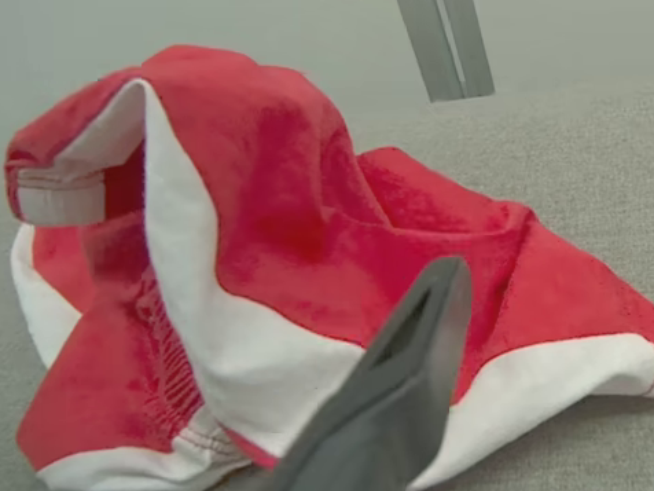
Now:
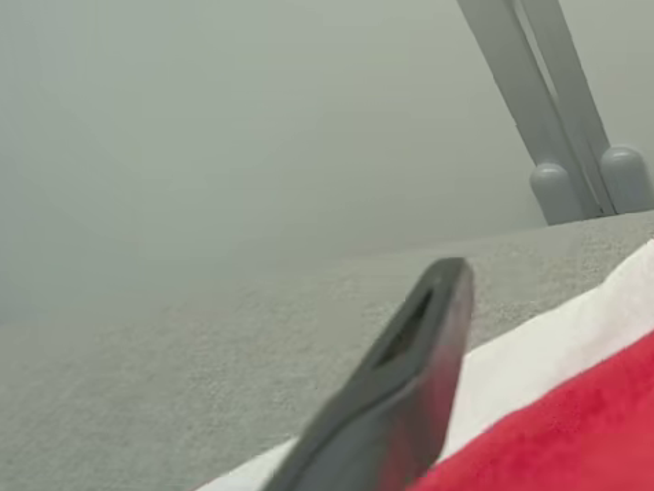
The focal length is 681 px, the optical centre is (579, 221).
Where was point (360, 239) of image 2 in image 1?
hidden
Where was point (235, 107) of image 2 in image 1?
[163, 29]
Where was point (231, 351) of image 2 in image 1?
hidden
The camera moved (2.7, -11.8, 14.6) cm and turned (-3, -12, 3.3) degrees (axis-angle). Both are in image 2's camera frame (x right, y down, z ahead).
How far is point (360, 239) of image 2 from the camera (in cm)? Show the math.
Same point in image 1: hidden, so can't triangulate
Estimated depth ~ 73.6 cm
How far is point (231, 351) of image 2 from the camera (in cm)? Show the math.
Same point in image 1: hidden, so can't triangulate
Estimated depth ~ 31.2 cm
